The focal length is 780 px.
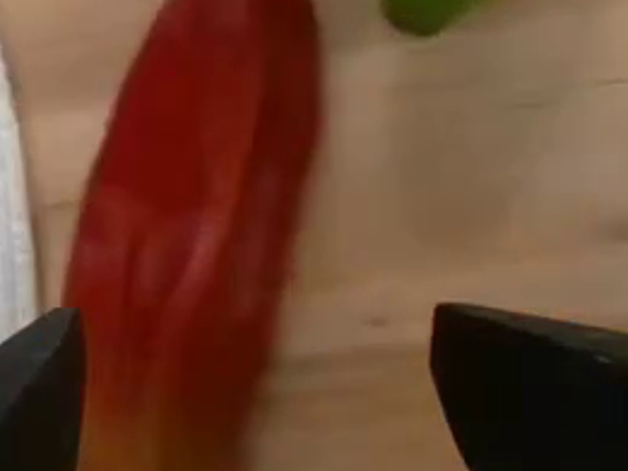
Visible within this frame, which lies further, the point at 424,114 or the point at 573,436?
the point at 424,114

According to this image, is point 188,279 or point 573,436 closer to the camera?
point 573,436

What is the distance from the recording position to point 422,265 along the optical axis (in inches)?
6.37

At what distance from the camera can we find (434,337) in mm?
110

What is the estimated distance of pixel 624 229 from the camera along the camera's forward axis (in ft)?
0.51

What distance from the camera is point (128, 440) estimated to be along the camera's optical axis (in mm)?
145

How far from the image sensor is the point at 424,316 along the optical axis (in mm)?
162

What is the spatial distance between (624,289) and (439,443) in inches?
1.81

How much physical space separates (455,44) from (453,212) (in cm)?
3.4

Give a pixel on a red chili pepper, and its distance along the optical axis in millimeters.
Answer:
(188,251), 142 millimeters

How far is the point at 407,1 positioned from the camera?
0.13 meters

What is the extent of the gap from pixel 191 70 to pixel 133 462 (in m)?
0.07

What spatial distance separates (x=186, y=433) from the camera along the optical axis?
14.8 centimetres

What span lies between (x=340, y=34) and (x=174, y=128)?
43mm

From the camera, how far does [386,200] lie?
163mm

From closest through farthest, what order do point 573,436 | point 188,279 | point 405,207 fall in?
point 573,436, point 188,279, point 405,207

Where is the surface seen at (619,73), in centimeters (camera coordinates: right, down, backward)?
(5.7, -3.1, -15.6)

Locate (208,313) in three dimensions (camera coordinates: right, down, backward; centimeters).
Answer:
(-2.0, 1.5, -14.4)
